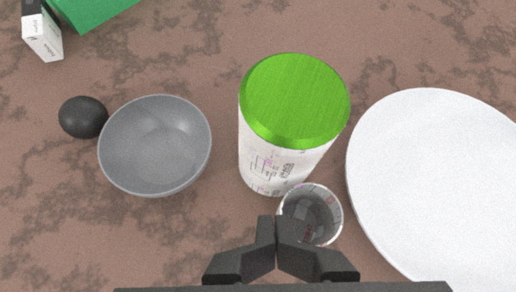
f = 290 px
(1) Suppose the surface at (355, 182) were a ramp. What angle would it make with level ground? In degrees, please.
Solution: Around 27°
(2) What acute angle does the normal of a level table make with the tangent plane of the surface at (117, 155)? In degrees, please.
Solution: Around 38°
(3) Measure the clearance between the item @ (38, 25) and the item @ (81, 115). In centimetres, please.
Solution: Around 7.3 cm
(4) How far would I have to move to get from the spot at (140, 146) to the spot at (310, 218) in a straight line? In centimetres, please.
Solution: Around 17.0 cm
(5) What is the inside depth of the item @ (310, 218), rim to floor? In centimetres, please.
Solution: Around 5.7 cm
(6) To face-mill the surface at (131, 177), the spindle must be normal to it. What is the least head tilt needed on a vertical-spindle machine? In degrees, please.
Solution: Around 44°
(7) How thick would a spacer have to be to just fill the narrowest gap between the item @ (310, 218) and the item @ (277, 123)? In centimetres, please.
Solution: Around 0.5 cm
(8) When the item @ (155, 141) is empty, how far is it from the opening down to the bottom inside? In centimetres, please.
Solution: Around 3.1 cm
